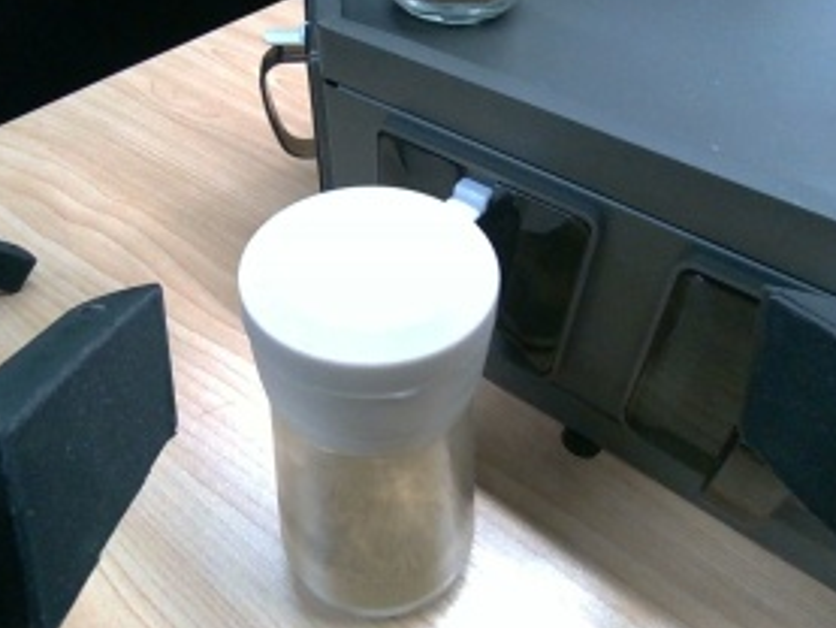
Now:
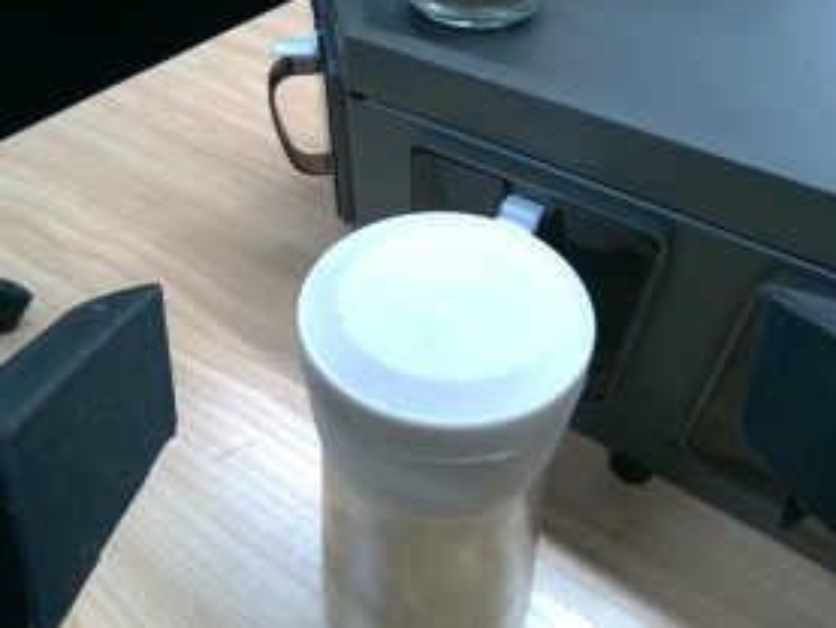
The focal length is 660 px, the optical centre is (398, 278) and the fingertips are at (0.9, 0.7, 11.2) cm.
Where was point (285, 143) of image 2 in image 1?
[275, 126]
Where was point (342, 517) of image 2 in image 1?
[287, 461]
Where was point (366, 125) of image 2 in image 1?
[339, 110]
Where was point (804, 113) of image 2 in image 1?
[746, 112]
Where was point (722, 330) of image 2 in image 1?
[648, 308]
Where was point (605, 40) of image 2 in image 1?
[571, 38]
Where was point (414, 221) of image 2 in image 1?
[359, 193]
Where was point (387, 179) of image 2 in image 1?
[357, 160]
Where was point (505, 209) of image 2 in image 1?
[457, 191]
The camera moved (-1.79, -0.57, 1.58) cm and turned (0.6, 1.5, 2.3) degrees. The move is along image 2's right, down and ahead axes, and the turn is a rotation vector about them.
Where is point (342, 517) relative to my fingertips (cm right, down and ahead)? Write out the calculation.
Same point in image 1: (287, 461)
Lens distortion: small
Without the rotation = (287, 461) rotated by (-0.6, -1.5, -2.3) degrees = (276, 474)
Shift in x = 276 - 342 = -66 px
Pixels from centre = 276 - 398 = -122 px
Depth = (focal length × move right - pixels from centre × move ahead) / shift = (660 × (-1.79) - (-122) × 1.58) / (-66) = (-1181.4 - (-192.76)) / (-66) = -988.64 / (-66) = 15.0 cm
Right of the camera = (x - centre x) × depth / focal length = (342 - 398) × 15.0 / 660 = -1.3 cm
Down from the camera = (y - centre y) × depth / focal length = (517 - 278) × 15.0 / 660 = 5.4 cm
Offset = (right, down, depth) - fingertips = (-1.3, 5.4, 15.0) - (0.9, 0.7, 11.2) = (-2.2, 4.7, 3.8) cm
Would closing now pinch that exact spot? no
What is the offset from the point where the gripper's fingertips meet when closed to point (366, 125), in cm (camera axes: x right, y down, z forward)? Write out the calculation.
Same point in image 1: (339, 110)
Lens distortion: small
Without the rotation = (339, 110) rotated by (-0.6, -1.5, -2.3) degrees = (315, 120)
Shift in x = 315 - 366 = -51 px
Pixels from centre = 315 - 398 = -83 px
Depth = (focal length × move right - pixels from centre × move ahead) / shift = (660 × (-1.79) - (-83) × 1.58) / (-51) = (-1181.4 - (-131.14)) / (-51) = -1050.26 / (-51) = 20.6 cm
Right of the camera = (x - centre x) × depth / focal length = (366 - 398) × 20.6 / 660 = -1.0 cm
Down from the camera = (y - centre y) × depth / focal length = (125 - 278) × 20.6 / 660 = -4.8 cm
Offset = (right, down, depth) - fingertips = (-1.0, -4.8, 20.6) - (0.9, 0.7, 11.2) = (-1.9, -5.5, 9.4) cm
Would closing now pinch that exact spot? no
